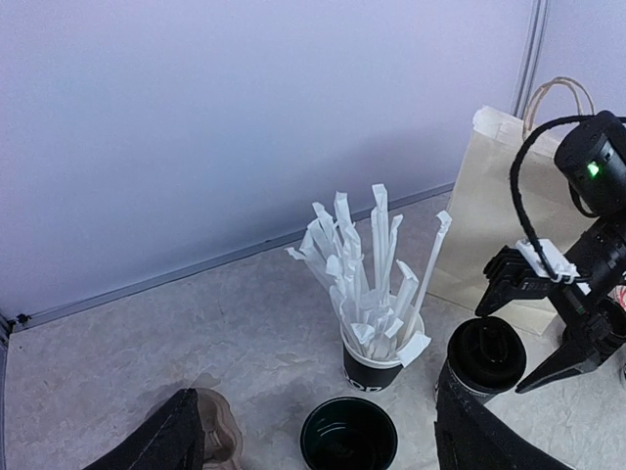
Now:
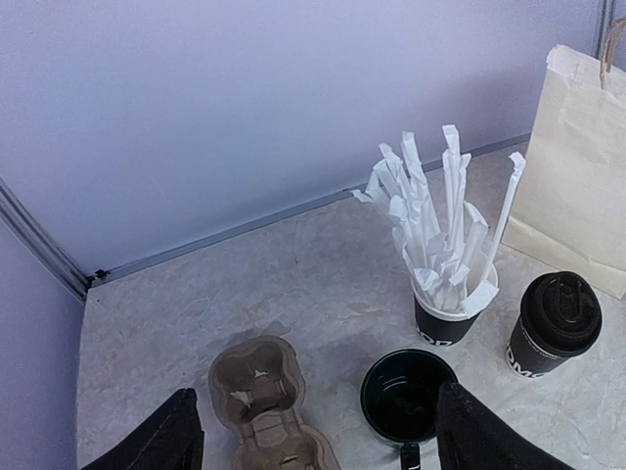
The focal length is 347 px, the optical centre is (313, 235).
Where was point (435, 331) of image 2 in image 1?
[366, 378]
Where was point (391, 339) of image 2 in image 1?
[321, 387]
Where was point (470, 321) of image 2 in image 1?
[400, 368]
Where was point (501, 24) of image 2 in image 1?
[428, 83]
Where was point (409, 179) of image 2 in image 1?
[342, 238]
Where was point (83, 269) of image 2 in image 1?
[4, 311]
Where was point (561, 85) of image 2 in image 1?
[486, 146]
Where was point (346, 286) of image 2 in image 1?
[273, 337]
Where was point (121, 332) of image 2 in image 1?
[47, 382]
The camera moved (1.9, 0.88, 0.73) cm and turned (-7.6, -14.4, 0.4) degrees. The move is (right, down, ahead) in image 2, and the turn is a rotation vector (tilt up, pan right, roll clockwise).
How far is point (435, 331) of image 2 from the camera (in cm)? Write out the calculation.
Match in image 1: (366, 378)
Lens distortion: too large to triangulate
Depth ≈ 33.5 cm
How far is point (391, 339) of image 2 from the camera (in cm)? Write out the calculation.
Match in image 1: (321, 387)
Lens distortion: too large to triangulate
Depth ≈ 39.9 cm
